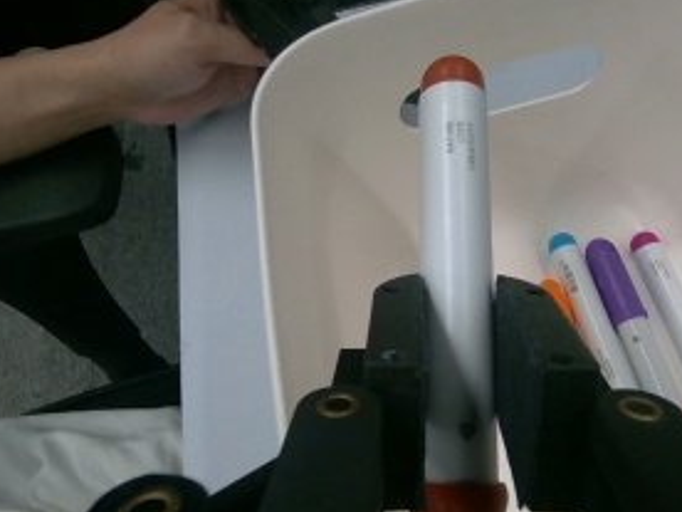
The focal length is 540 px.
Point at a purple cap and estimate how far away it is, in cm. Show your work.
Position in the image: (621, 300)
Edge pixels: (593, 240), (630, 318)
Span in pixels = √((630 − 593)² + (318 − 240)²) = 86 px
True span ≈ 4.3 cm
Depth = focal length × true span / span in pixels = 540 × 4.3 / 86 = 27.0 cm
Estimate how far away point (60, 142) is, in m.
0.329
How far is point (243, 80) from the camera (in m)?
0.330
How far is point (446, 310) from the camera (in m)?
0.097
